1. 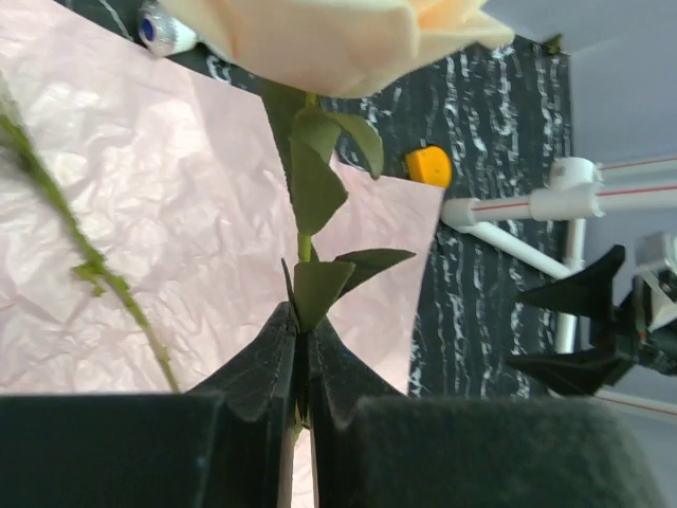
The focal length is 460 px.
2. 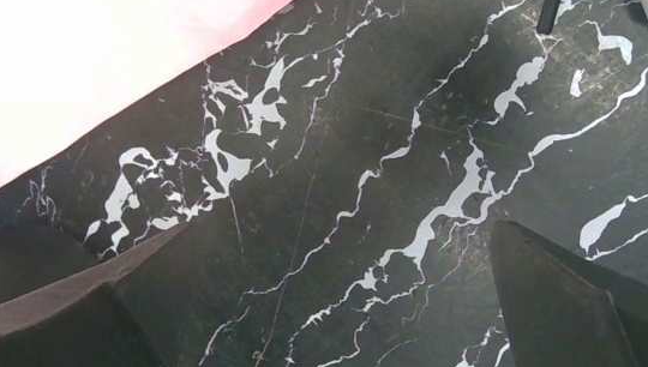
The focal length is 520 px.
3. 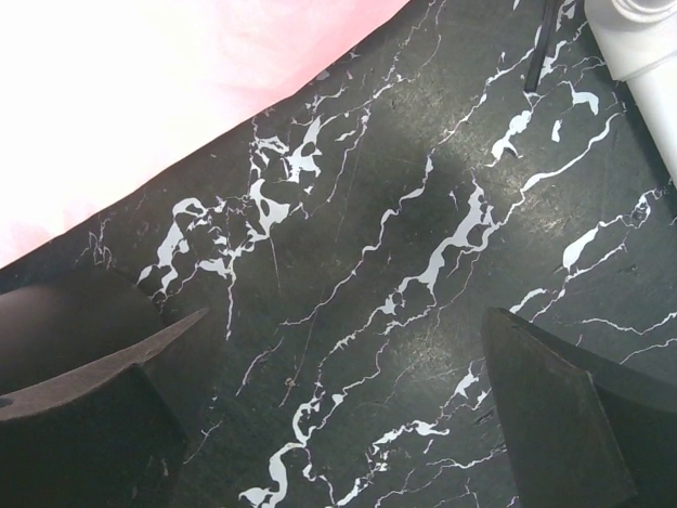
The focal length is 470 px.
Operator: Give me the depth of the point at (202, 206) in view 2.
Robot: The point at (202, 206) in view 2 sits about 27.4 cm away.
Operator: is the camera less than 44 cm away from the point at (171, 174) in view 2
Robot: Yes
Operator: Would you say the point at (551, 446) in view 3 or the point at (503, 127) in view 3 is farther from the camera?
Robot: The more distant is the point at (503, 127) in view 3.
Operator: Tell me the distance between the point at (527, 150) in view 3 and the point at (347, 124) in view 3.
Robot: My estimate is 9.9 cm.
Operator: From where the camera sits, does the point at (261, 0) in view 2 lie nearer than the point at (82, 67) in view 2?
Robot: Yes
